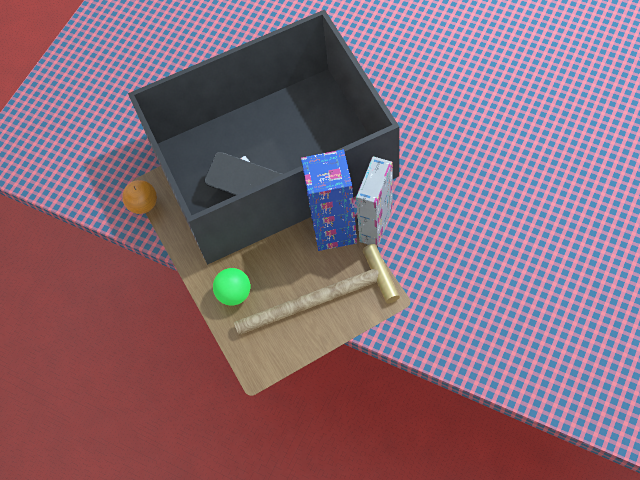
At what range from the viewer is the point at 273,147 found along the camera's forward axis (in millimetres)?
1788

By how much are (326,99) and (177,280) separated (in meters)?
0.917

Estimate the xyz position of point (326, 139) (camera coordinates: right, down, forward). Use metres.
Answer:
(0.013, -0.197, 1.787)

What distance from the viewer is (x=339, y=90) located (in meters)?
1.837

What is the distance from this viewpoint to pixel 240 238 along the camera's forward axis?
1662 millimetres

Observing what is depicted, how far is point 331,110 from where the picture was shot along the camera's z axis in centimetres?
181.7

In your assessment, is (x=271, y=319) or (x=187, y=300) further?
(x=187, y=300)

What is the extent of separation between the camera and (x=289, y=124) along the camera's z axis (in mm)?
1809

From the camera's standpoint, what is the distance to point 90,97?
1.880 metres

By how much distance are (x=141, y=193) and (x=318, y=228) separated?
13.77 inches

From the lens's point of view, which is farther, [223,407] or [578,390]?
[223,407]

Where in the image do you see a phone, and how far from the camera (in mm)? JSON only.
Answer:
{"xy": [236, 174], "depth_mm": 1704}

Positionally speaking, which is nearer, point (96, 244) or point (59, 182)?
point (59, 182)

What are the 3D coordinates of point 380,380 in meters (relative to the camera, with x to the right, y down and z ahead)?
(0.157, 0.365, 2.375)

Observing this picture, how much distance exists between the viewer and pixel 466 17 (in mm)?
1901

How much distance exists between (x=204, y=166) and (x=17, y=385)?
40.65 inches

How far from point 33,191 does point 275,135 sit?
48.6 centimetres

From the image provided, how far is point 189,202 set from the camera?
1.746 meters

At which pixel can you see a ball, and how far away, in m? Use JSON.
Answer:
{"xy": [231, 286], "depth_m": 1.593}
